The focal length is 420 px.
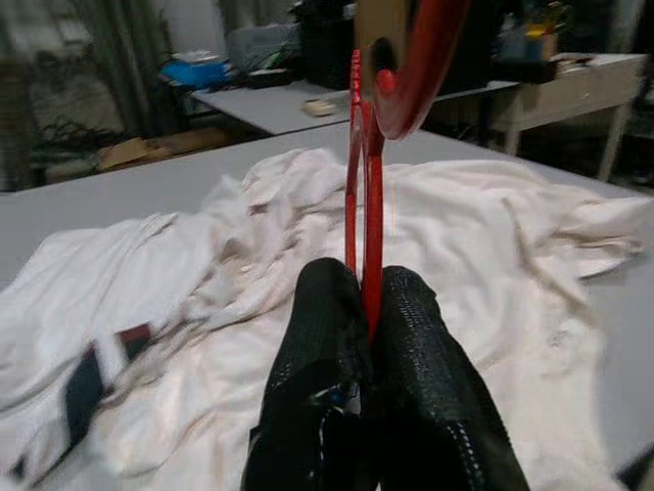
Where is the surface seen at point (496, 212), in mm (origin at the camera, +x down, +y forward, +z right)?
(-28, 355, 147)

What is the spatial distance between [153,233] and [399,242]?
0.734 ft

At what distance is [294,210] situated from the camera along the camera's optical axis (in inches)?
16.25

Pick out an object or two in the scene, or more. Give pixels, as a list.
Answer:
- red wire [360,174]

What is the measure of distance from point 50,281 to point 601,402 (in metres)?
0.39

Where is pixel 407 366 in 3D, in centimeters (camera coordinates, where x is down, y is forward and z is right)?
(1.9, 6.3, 1.2)

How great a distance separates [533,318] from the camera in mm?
287

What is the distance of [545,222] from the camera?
34.7cm

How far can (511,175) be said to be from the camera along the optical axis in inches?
16.46

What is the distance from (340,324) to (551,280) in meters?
0.30

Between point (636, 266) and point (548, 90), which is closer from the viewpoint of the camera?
point (636, 266)

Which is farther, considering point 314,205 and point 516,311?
point 314,205

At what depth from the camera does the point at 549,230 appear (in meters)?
0.34

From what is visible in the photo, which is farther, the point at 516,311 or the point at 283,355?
the point at 516,311

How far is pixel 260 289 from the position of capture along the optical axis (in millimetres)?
308

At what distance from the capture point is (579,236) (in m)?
0.35

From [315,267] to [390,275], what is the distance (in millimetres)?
16

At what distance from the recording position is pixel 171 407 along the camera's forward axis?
9.29 inches
